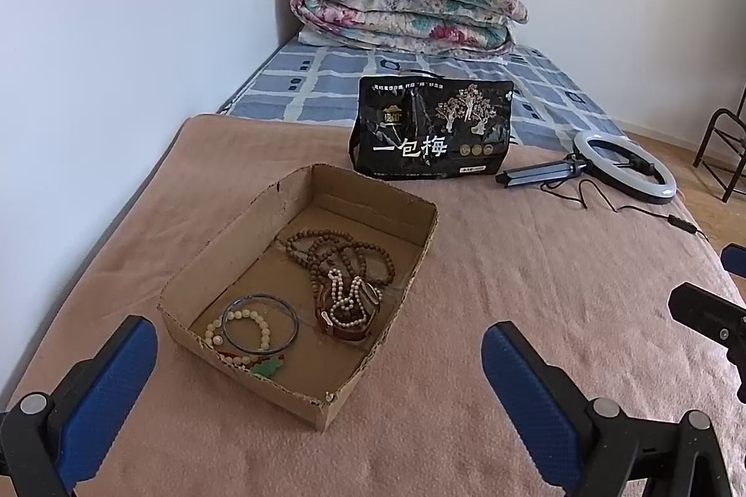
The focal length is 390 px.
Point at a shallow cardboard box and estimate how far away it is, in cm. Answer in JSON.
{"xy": [244, 260], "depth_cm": 40.5}
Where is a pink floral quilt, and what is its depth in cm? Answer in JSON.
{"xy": [415, 1], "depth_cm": 105.3}
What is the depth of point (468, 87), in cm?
49.5
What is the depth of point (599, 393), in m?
0.28
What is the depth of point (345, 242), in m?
0.44
